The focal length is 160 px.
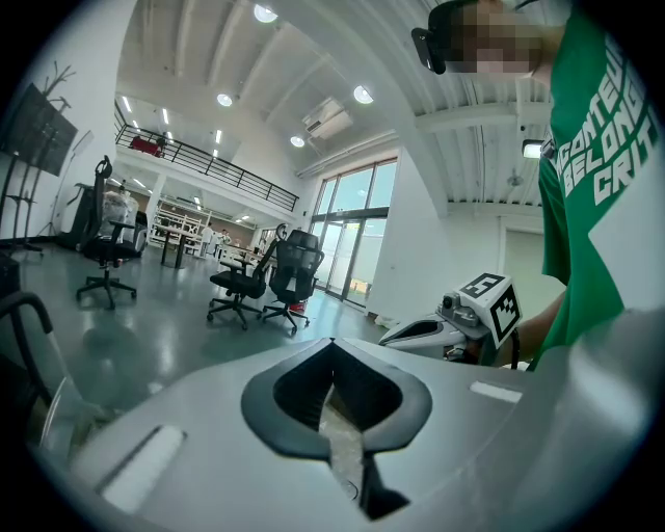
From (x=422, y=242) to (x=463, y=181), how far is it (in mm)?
1340

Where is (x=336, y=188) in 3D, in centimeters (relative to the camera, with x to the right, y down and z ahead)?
(14.1, -278.4, 552.5)

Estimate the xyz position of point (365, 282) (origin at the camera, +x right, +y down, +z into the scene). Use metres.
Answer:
(0.843, 0.486, 3.962)

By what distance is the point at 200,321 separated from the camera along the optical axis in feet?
3.943

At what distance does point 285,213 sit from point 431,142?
5952 millimetres

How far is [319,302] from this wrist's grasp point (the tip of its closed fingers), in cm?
350.0

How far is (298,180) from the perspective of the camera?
6702 mm

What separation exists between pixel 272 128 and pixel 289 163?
1647mm

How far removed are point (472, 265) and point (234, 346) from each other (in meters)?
3.374

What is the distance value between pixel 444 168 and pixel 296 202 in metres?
6.214

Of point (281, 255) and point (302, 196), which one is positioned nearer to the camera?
point (281, 255)

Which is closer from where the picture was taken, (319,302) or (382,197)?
(319,302)

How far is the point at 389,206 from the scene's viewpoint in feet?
12.643

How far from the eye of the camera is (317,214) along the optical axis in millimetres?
5974

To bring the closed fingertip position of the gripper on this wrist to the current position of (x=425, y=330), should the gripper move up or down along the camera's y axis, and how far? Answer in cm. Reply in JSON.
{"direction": "down", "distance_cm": 4.7}

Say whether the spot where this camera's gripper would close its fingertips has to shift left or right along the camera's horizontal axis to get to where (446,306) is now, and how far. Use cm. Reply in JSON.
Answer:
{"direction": "right", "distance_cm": 15.7}

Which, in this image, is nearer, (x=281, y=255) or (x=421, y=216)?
(x=281, y=255)

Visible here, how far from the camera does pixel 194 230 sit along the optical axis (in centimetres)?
495.9

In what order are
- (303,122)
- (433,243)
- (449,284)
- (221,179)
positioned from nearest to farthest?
(449,284)
(433,243)
(303,122)
(221,179)

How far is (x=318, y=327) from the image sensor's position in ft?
6.700

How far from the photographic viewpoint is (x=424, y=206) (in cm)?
287.6

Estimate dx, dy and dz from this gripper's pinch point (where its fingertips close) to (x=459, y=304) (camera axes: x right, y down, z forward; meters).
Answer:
(0.169, 0.005, 0.070)

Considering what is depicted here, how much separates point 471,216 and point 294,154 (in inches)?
265.68

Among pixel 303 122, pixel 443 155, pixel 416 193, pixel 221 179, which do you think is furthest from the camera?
pixel 221 179

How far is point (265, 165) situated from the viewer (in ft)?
18.077

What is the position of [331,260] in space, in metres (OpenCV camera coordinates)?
(-0.012, -0.092, 4.931)

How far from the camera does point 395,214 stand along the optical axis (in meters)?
3.348
